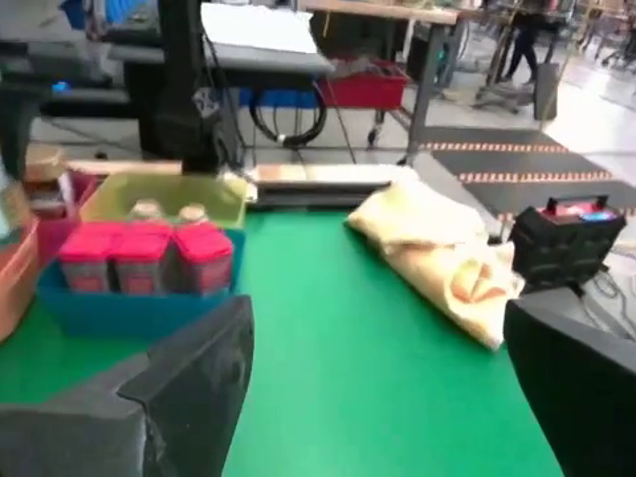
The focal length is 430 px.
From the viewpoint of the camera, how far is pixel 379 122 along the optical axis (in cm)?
324.7

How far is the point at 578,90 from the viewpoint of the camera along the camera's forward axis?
522.8 cm

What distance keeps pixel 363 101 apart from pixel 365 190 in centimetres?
202.8

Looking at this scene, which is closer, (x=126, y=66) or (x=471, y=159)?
(x=126, y=66)

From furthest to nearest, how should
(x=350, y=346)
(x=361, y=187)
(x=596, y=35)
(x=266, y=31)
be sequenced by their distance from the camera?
(x=596, y=35)
(x=266, y=31)
(x=361, y=187)
(x=350, y=346)

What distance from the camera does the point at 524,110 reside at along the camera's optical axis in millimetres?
4511

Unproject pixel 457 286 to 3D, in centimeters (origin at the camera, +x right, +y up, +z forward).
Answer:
(16.8, -5.8, 50.4)

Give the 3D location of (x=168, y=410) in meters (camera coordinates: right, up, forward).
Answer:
(-0.022, -0.025, 0.064)

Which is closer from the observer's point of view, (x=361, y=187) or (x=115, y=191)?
(x=115, y=191)

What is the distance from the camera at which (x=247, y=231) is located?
0.64 meters

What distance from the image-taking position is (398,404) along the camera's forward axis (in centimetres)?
41.1

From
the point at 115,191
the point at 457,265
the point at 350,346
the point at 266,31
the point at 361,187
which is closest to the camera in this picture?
the point at 350,346

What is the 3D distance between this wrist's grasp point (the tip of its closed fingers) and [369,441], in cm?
31.5

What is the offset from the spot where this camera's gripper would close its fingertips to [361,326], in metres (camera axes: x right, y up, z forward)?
(0.034, -0.083, 0.387)

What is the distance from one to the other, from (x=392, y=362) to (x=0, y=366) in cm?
37.7

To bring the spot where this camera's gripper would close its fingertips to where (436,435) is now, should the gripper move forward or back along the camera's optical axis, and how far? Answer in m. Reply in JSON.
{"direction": "forward", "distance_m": 0.279}

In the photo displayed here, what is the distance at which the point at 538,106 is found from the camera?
4260 mm

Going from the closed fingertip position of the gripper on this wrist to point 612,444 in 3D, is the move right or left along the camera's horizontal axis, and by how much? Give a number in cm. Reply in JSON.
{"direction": "right", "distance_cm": 3.2}

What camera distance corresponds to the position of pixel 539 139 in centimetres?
378.6

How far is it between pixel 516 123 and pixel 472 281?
420.6 centimetres

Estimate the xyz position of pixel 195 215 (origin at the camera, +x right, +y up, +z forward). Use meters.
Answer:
(-0.152, 0.029, 0.543)

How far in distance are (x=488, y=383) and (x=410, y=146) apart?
8.153 feet

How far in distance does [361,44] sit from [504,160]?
1.42 m

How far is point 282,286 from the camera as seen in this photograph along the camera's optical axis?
54.1cm

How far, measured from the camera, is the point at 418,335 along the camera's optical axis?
49.1cm

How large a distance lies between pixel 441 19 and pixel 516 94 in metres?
2.66

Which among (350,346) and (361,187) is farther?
(361,187)
